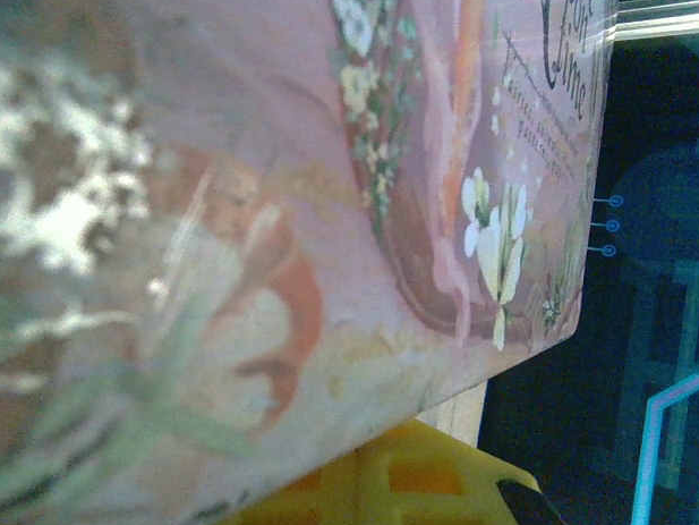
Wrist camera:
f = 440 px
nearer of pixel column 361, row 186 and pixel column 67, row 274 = pixel column 67, row 274
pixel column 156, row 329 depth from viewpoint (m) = 0.042
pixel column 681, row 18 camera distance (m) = 0.620
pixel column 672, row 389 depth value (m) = 0.569
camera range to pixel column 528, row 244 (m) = 0.112
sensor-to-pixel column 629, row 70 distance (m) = 0.660
